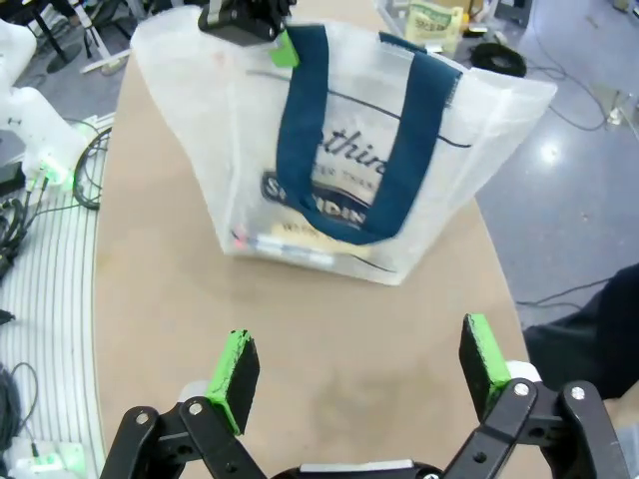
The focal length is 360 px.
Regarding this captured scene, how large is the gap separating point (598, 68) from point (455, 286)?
2730 millimetres

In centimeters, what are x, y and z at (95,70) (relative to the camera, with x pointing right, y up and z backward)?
(-169.2, 131.8, -211.4)

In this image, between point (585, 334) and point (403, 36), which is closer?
point (585, 334)

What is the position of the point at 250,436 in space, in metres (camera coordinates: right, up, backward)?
(-0.087, -0.235, -0.397)

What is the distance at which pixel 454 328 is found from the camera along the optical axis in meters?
0.433

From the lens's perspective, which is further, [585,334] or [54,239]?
[54,239]

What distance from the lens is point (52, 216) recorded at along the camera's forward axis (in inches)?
28.06

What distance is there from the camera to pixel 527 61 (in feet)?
6.094

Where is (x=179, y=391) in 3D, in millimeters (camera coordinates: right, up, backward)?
(-185, -191, -422)

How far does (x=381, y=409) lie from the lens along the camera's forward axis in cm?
40.1

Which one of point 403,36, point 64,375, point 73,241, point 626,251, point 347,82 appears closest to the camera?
point 347,82

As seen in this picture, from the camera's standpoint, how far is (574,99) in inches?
68.39

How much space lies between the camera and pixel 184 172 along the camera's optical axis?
1.814 ft

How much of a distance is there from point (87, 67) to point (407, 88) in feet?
9.602

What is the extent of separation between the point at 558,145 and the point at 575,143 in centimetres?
14.2

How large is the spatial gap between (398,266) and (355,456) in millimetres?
238

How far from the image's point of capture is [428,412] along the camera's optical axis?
0.395m

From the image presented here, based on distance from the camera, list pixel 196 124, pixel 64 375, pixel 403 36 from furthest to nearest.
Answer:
1. pixel 403 36
2. pixel 64 375
3. pixel 196 124

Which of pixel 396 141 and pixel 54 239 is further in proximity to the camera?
pixel 54 239

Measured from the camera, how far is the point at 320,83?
27.4 centimetres

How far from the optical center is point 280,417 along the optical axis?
1.328 feet

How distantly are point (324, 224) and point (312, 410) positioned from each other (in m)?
0.226

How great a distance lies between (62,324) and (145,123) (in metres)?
0.454
